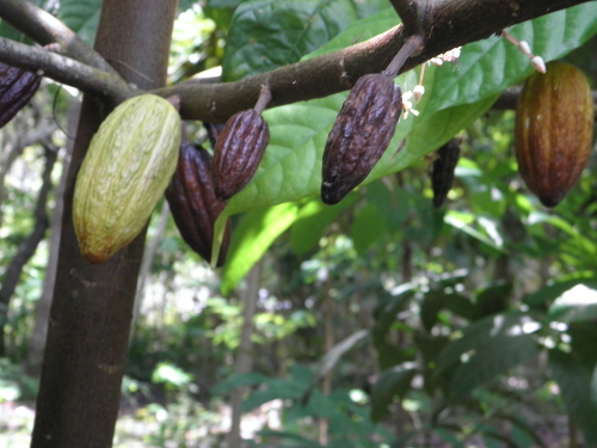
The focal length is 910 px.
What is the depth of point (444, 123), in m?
0.989
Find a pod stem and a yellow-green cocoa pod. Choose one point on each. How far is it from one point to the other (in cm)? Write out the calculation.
Pod stem: pixel (405, 54), depth ≈ 71.0 cm
Yellow-green cocoa pod: pixel (124, 175), depth ≈ 87.0 cm
Gap across the image ≈ 26.3 cm
Depth gap = 87.0 − 71.0 = 16.0 cm
Total distance = √(gap across the image² + depth gap²) = √(26.3² + 16.0²) = 30.8 cm
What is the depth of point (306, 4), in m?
1.197
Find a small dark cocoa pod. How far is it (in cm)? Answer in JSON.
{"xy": [359, 135], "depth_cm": 72.8}
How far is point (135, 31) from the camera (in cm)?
105.9
